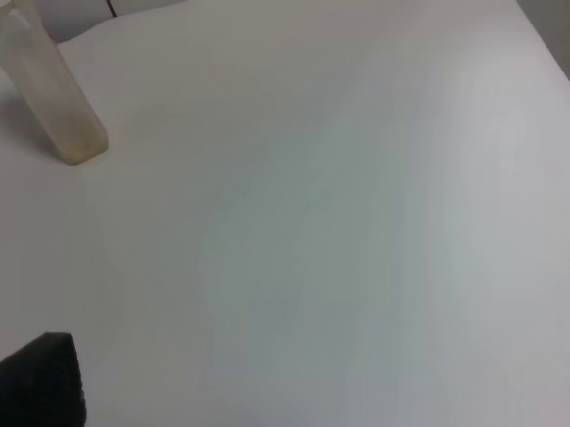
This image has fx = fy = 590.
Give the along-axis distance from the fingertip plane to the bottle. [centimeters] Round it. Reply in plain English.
Something like 40 cm.

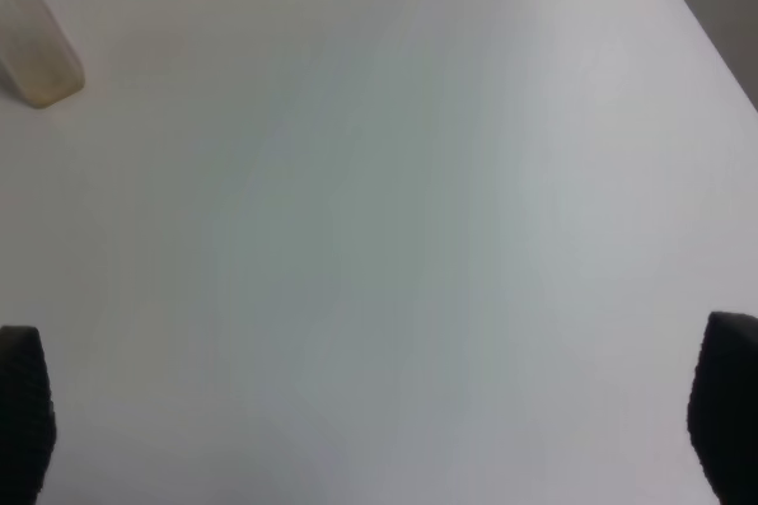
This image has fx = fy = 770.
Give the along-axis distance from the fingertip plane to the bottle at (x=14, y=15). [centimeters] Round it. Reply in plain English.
Something like 40 cm.

